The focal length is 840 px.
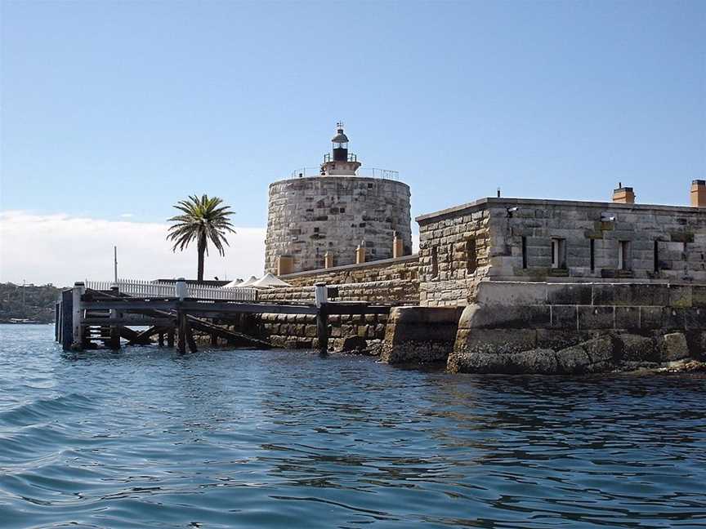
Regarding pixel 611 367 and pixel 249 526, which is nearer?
pixel 249 526

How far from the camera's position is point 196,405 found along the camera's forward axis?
12219mm

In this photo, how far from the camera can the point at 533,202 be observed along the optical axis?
61.1ft

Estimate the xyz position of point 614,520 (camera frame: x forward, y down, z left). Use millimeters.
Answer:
(6098, 1853, -1894)

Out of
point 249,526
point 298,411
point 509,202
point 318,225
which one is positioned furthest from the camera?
point 318,225

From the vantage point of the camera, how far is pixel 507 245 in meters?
18.5

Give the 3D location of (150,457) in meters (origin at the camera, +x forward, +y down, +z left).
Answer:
(8.15, 1.87, 1.96)

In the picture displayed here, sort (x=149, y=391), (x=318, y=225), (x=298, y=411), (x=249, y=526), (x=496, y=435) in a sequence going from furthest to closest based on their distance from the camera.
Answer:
(x=318, y=225) → (x=149, y=391) → (x=298, y=411) → (x=496, y=435) → (x=249, y=526)

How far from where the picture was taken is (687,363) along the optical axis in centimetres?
1639

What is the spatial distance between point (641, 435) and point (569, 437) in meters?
0.87

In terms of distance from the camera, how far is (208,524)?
586 cm

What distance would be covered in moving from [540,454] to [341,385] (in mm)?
6709

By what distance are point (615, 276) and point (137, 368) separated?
1115 centimetres

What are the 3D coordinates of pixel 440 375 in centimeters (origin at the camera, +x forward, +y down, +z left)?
(1608, 211, -168)

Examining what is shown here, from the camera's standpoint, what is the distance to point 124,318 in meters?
26.0

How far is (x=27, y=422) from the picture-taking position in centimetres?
1060

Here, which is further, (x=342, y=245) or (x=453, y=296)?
(x=342, y=245)

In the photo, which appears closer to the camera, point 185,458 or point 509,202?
point 185,458

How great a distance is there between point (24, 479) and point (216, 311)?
16.5 metres

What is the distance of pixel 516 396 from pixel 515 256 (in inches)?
244

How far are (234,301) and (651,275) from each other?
1258 cm

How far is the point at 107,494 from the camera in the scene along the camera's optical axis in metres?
6.70

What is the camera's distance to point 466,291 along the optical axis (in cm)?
1942
